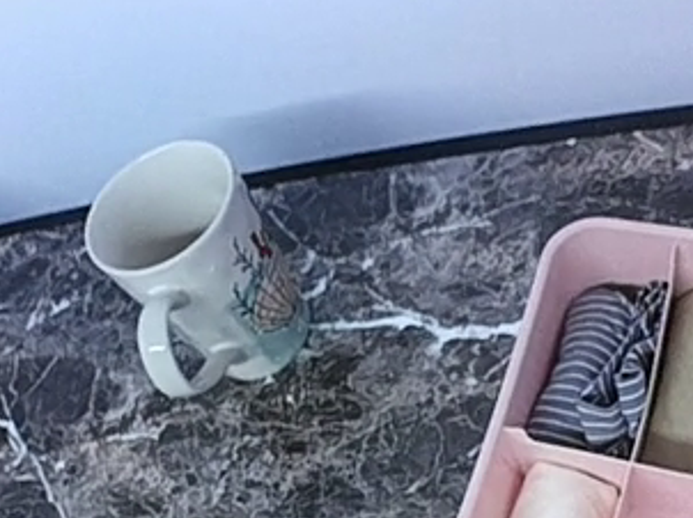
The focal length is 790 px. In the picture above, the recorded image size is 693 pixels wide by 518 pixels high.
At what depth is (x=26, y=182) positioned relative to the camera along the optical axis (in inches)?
26.25

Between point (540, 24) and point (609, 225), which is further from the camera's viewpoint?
point (540, 24)

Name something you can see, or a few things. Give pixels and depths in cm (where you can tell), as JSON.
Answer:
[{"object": "striped roll", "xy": [597, 365], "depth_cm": 36.6}, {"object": "mug", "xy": [184, 241]}]

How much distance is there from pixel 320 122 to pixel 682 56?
0.27 metres

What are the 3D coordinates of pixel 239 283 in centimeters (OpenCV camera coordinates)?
(-5.7, 1.3, 42.1)

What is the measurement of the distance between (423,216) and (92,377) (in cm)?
26.1

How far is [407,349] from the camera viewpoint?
476 millimetres

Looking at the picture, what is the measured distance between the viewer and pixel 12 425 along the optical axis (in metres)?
0.54

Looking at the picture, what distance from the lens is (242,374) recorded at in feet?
1.61

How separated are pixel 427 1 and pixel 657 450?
312 millimetres

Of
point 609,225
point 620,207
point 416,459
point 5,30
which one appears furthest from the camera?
point 5,30

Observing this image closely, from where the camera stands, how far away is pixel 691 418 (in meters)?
0.34

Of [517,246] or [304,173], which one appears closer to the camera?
[517,246]

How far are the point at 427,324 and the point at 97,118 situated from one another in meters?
0.31

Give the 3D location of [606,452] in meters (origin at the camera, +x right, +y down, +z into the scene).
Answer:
(0.120, 0.087, 0.338)

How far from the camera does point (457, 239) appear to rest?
0.51 metres

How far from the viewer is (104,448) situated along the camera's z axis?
0.50 meters

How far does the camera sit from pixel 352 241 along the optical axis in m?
0.54
